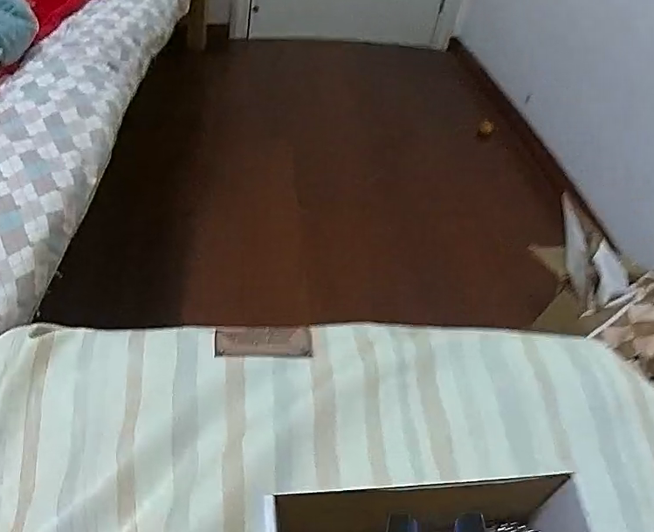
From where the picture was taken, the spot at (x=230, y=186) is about 132.6 cm away.
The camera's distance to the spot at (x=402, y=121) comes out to 166.5 cm.
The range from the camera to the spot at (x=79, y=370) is 37.5 cm.
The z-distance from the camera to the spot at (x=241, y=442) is 33.6 cm.
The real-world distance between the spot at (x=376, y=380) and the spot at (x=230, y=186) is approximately 102.3 cm.
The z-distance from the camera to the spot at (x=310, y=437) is 34.5 cm.
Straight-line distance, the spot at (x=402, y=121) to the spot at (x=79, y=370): 145.8 cm.
